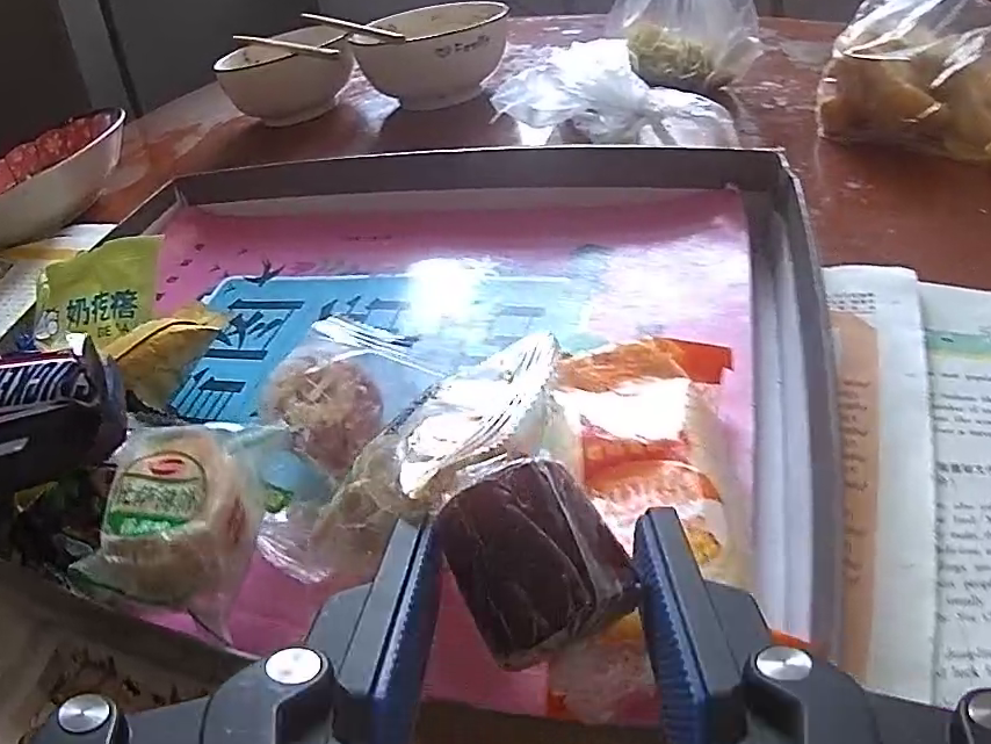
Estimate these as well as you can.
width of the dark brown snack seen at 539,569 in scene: 0.025 m
